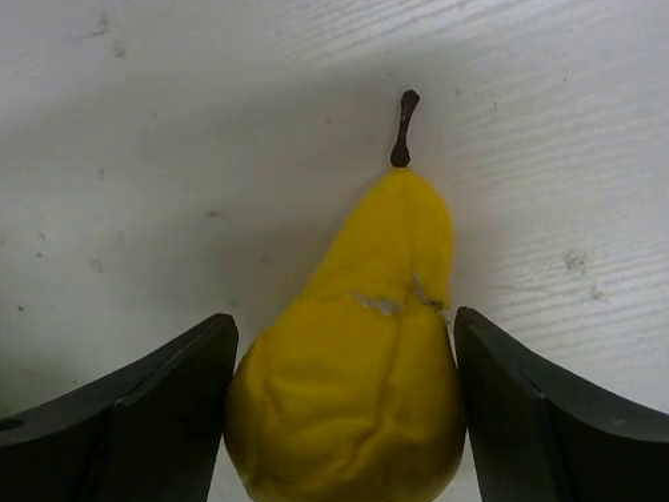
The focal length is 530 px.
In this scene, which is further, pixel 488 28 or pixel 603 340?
pixel 603 340

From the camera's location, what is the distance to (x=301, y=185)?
0.151 m

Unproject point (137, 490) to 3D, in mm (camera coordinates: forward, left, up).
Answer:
(87, 32, -39)

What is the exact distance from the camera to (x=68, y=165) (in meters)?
0.158

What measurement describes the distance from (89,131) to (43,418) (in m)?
0.099

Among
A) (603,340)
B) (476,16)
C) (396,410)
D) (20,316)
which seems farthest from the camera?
(20,316)

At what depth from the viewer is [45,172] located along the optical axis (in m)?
0.160

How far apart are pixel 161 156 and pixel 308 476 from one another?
98 millimetres

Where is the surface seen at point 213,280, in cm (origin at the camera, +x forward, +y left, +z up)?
(16.4, 3.7, -0.9)

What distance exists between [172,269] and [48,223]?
0.040 m

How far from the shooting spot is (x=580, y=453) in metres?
0.061

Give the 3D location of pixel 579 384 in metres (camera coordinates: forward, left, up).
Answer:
(0.087, -0.042, -0.023)

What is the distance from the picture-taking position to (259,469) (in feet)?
0.363

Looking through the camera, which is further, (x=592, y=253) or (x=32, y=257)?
(x=32, y=257)

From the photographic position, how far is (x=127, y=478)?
83 mm

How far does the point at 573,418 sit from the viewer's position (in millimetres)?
70

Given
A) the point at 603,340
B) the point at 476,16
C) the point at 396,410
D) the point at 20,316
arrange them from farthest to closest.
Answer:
the point at 20,316, the point at 603,340, the point at 476,16, the point at 396,410

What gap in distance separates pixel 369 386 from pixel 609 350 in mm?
91

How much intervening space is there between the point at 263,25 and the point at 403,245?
0.224 ft

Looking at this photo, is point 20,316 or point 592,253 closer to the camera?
point 592,253

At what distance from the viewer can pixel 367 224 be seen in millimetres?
136

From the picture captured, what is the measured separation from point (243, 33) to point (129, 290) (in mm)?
86

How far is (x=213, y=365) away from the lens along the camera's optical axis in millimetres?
129
